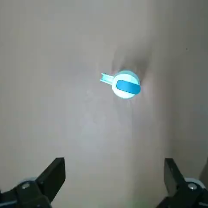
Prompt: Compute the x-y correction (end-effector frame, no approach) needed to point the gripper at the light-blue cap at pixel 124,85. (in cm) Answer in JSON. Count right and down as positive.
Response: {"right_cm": 0.5, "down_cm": -6.9}

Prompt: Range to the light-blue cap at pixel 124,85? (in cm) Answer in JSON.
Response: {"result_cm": 36.4}

